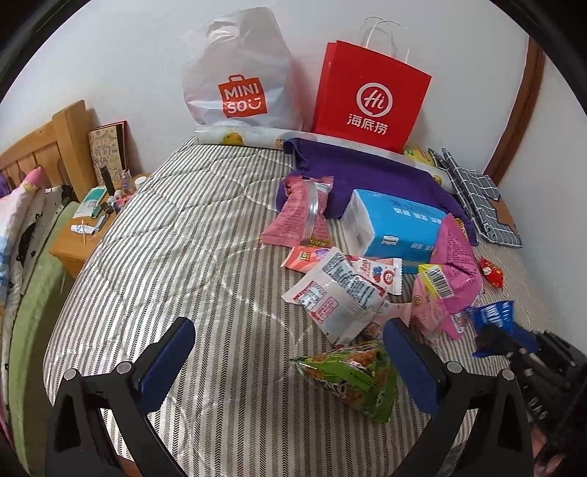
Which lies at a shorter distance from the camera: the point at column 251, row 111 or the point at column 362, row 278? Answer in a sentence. From the camera's viewpoint, the closer of the point at column 251, row 111 and the point at column 362, row 278 is the point at column 362, row 278.
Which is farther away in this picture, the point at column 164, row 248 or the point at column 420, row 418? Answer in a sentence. Of the point at column 164, row 248 and the point at column 420, row 418, the camera is farther from the point at column 164, row 248.
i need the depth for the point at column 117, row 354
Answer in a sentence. The point at column 117, row 354 is at a depth of 13.4 centimetres.
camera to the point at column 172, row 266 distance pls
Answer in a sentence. From where the picture was taken, the point at column 172, row 266 is about 20.6 centimetres away.
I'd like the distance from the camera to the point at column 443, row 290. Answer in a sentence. In camera coordinates, the point at column 443, row 290 has a depth of 18.2 centimetres.
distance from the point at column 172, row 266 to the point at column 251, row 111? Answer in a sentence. The point at column 172, row 266 and the point at column 251, row 111 sit about 35.5 centimetres from each other.
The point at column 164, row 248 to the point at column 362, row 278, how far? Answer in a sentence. The Euclidean distance from the point at column 164, row 248 to the point at column 362, row 278 measures 20.5 centimetres.
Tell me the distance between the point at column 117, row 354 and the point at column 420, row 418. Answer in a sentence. Measured point to point, the point at column 117, row 354 and the point at column 420, row 418 are 26.7 centimetres apart.
